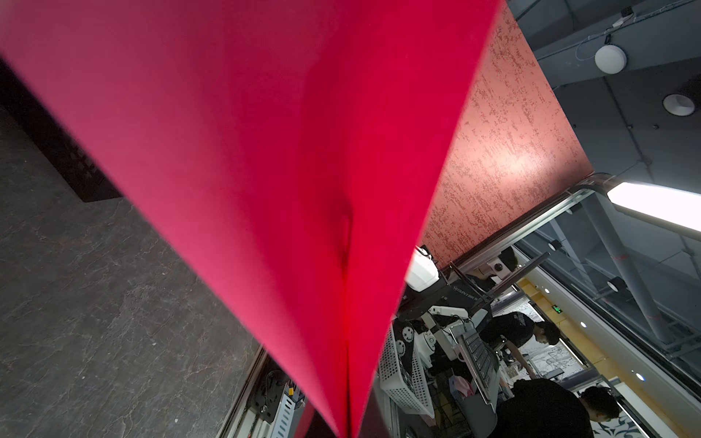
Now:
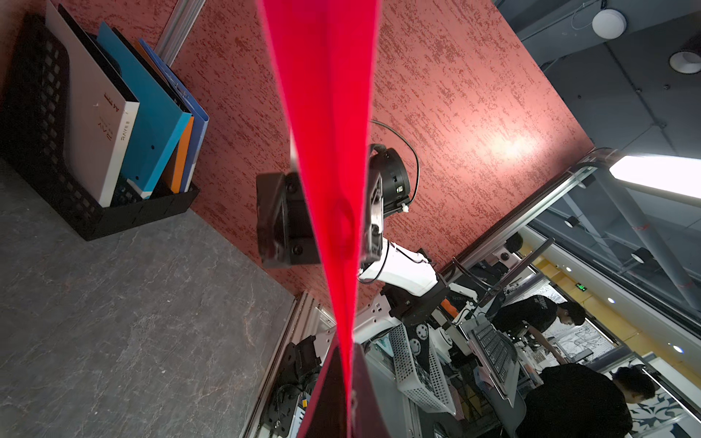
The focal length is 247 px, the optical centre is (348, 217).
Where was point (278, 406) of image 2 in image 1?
[265, 391]
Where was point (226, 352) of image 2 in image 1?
[217, 331]
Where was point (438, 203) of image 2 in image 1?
[440, 208]
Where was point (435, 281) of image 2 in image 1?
[437, 278]
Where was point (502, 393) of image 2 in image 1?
[486, 398]
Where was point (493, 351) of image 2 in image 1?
[479, 357]
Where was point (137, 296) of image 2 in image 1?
[132, 264]
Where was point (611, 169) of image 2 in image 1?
[609, 193]
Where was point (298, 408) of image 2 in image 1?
[284, 396]
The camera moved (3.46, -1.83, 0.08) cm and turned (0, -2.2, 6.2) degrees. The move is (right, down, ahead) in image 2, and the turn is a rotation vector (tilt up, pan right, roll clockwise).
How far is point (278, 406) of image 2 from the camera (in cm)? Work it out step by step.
Same point in image 1: (265, 391)
Lens distortion: small, but non-square pixels can throw off triangulation
Estimated depth ≈ 54.5 cm
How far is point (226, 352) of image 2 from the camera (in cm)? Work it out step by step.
Same point in image 1: (217, 331)
Lens distortion: small, but non-square pixels can throw off triangulation
Estimated depth ≈ 55.9 cm
